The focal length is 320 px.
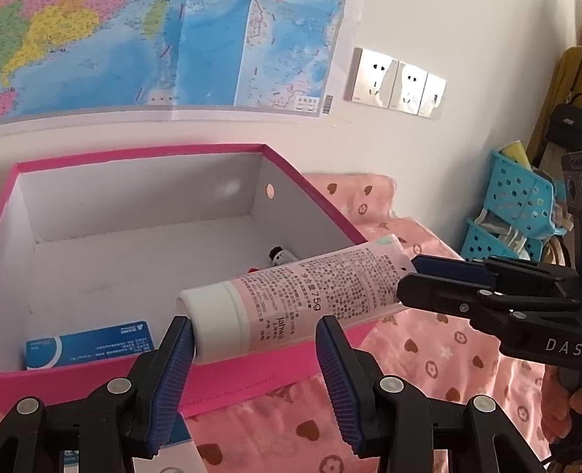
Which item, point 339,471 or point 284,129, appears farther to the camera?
point 284,129

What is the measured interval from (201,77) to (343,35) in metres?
0.20

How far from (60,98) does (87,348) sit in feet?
0.83

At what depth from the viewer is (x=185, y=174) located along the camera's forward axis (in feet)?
1.15

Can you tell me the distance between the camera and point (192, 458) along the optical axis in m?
0.17

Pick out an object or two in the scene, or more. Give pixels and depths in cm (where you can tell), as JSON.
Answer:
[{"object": "small bottle", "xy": [279, 258]}, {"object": "blue-and-white carton", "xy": [87, 344], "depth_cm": 20.1}, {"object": "white cap", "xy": [217, 323], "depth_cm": 11.6}]

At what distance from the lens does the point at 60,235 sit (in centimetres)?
30.6

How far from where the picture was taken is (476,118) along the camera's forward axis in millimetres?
636

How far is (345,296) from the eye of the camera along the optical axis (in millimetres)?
149

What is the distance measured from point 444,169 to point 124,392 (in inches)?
29.16

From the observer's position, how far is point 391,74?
0.45 metres

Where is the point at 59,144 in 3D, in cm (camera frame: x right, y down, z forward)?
(-25.2, -10.4, 28.0)

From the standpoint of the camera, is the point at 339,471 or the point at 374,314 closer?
the point at 374,314

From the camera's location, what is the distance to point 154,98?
31.1 centimetres

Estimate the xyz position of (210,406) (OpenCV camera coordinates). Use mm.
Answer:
(-56, 124, 208)

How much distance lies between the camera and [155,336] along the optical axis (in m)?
0.26

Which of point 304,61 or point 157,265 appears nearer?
point 157,265

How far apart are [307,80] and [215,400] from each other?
381 mm
